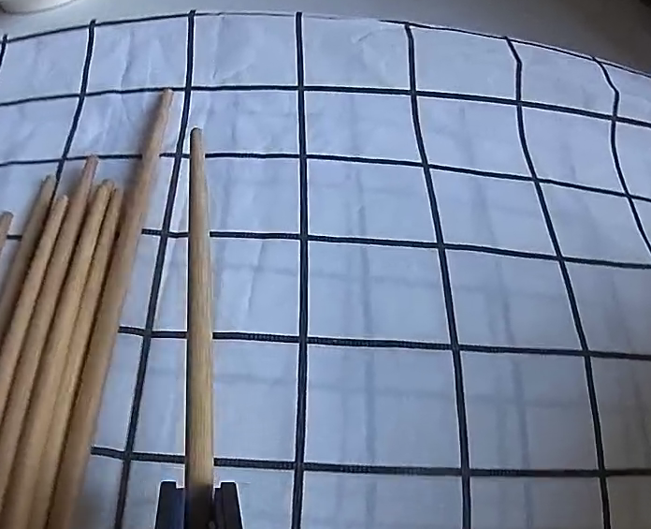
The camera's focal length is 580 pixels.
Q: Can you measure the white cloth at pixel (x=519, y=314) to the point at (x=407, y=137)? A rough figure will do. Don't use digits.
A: eighty-five millimetres
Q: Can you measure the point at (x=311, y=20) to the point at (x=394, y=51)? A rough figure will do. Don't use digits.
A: thirty-seven millimetres
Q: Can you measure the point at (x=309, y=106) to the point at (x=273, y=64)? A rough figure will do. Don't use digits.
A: twenty-five millimetres
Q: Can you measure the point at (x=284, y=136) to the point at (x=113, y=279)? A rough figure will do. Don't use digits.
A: ninety-one millimetres
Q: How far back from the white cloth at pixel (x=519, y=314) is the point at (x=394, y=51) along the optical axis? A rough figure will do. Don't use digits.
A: fifty-one millimetres
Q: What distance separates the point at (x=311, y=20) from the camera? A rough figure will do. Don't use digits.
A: two hundred thirty-six millimetres
